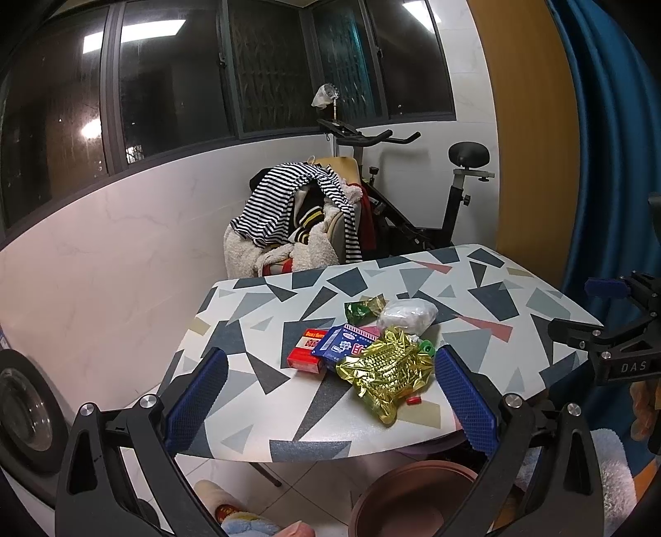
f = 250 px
Q: Give me the depth of the point at (x=316, y=168). I need it in centimeters. Use a full sentence.
A: In this image, the depth of the point at (x=316, y=168) is roughly 107.5 centimetres.
Q: Under 40 centimetres from the camera, the point at (x=469, y=115)?
A: no
Q: Estimate depth: the point at (x=111, y=299). I need it in centimeters. Use a full sentence.
A: The point at (x=111, y=299) appears at a camera distance of 81.8 centimetres.
Q: For this image, determine the depth of the point at (x=183, y=357). I need it in centimeters. Use a full sentence.
A: In this image, the depth of the point at (x=183, y=357) is roughly 49.6 centimetres.
Q: Checking: how far is the point at (x=317, y=74) from my camera right now? I need it in centimeters. Use a full sentence.
A: The estimated depth of the point at (x=317, y=74) from the camera is 155.0 centimetres.
Q: Along the viewing direction, how far away is the point at (x=141, y=129)? I need it in centimeters. Use a full sentence.
A: The distance from the camera to the point at (x=141, y=129) is 86.7 centimetres.
Q: Estimate depth: the point at (x=401, y=343). I need it in centimeters. Use a full sentence.
A: From the lens, the point at (x=401, y=343) is about 38.2 centimetres away.
